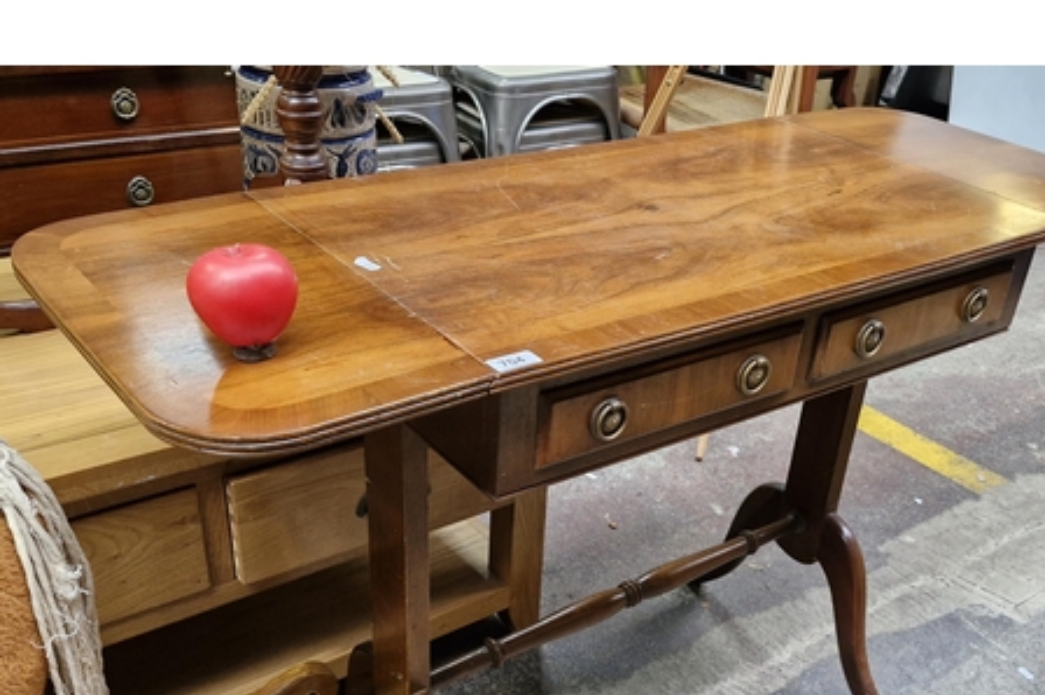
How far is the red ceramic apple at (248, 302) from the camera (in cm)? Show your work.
Edges: (243, 243), (243, 360)
Real size ≈ 10.6 cm
Size in the image = 360 - 243 = 117 px
Focal length ≈ 1110 px
Distance = focal length * real size / size in the image = 1110 * 10.6 / 117 = 100.6 cm
